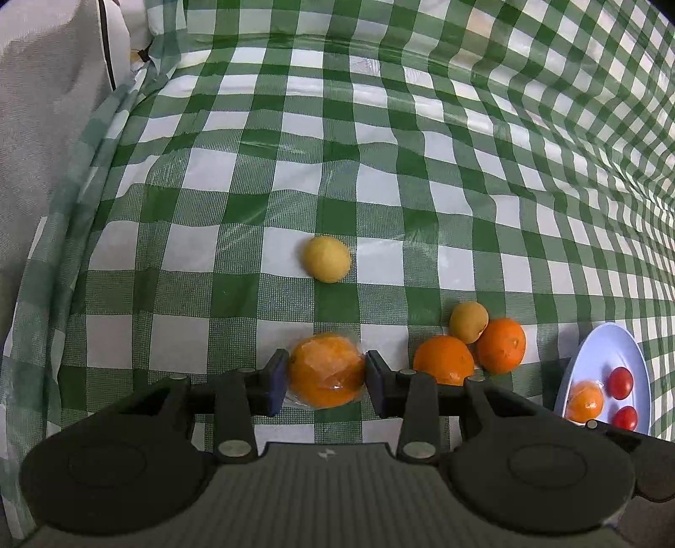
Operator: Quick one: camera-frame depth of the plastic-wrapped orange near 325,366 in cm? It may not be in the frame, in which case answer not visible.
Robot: About 13.1 cm
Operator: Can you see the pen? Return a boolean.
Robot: False
